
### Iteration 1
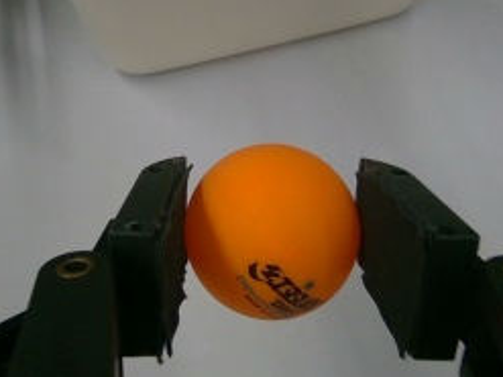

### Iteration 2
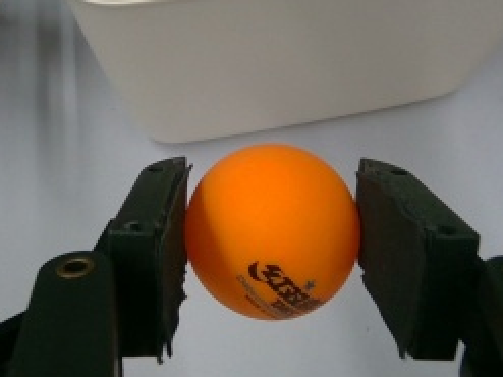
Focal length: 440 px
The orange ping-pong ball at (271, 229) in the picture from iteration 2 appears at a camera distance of 8.1 centimetres.
